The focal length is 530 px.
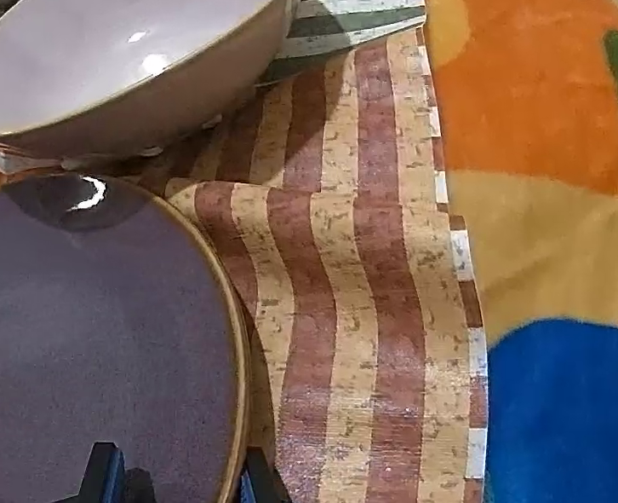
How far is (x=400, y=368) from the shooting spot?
128 mm

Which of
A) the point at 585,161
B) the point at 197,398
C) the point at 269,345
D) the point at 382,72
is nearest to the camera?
the point at 197,398

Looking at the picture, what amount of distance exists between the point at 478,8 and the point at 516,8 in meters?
0.019

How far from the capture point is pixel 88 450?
119mm

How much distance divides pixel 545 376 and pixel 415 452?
5.0 cm

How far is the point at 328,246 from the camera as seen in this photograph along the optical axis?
137mm

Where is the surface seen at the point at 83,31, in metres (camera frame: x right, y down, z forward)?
(-0.100, -0.110, 0.222)

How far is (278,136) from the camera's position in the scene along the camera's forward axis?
0.179 meters

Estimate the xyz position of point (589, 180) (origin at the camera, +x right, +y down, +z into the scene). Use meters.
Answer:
(0.096, -0.027, 0.160)

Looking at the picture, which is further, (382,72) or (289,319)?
(382,72)

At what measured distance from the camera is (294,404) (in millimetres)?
130

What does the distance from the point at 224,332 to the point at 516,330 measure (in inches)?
3.38

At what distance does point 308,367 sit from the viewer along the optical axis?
13.5 centimetres

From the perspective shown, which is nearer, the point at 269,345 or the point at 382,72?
the point at 269,345

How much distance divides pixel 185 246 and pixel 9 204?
0.080 metres

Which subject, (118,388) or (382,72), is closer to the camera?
(118,388)

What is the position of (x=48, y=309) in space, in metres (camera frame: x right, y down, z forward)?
(-0.080, 0.017, 0.149)

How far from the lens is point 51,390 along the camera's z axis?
132 mm

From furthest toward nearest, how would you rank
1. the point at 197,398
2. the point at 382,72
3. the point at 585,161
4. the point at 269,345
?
the point at 382,72, the point at 585,161, the point at 269,345, the point at 197,398

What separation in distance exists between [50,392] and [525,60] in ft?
0.669

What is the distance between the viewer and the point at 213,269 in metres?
0.138

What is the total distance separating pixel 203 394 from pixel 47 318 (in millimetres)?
64

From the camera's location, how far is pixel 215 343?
12.7 centimetres
